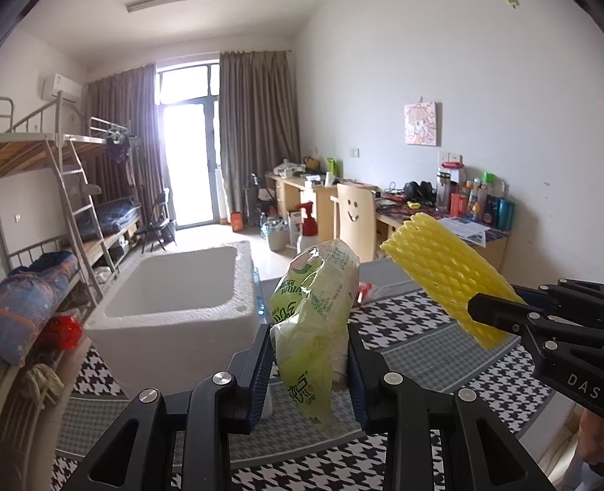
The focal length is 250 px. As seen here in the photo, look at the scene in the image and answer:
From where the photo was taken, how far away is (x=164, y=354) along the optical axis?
0.181m

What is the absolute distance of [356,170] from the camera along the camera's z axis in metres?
2.294

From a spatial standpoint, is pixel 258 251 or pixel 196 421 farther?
pixel 258 251

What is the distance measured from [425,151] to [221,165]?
2.846 m

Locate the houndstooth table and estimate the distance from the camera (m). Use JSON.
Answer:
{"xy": [427, 349], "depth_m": 0.333}

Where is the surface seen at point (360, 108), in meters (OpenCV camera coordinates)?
(0.519, -1.257, 2.010)

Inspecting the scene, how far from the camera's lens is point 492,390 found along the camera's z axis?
232 mm

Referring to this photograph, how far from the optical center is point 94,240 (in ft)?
6.128

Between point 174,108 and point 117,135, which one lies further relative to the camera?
point 174,108

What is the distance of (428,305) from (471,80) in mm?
1319

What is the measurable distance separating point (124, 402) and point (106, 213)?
328.2cm

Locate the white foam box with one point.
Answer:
[174, 308]

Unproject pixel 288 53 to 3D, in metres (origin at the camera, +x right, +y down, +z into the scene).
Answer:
(-0.233, -3.044, 3.137)

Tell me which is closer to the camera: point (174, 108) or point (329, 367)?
point (329, 367)

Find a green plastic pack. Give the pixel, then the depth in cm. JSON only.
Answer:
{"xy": [315, 308], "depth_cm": 9.6}

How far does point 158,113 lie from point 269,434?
12.990ft

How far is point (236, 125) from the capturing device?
3292mm

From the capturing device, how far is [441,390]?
25.6cm

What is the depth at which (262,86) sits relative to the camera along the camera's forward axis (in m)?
3.217

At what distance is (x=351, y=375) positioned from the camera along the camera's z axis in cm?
8.5
